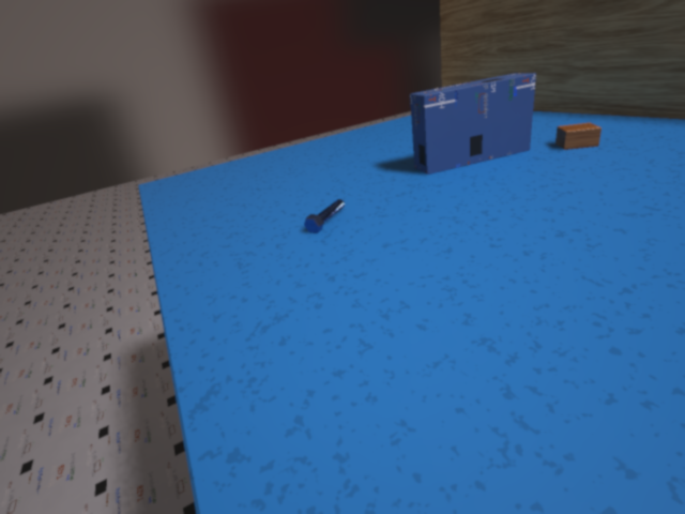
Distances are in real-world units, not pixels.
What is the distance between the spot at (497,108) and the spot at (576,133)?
About 0.119 m
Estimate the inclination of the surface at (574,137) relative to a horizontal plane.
About 90°
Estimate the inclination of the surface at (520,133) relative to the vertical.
About 0°
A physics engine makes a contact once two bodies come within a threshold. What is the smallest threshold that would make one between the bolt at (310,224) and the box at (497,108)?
About 0.151 m
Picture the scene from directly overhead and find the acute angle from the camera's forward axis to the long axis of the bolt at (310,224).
About 34°
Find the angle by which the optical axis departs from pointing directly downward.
About 62°
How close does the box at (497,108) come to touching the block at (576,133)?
About 0.042 m
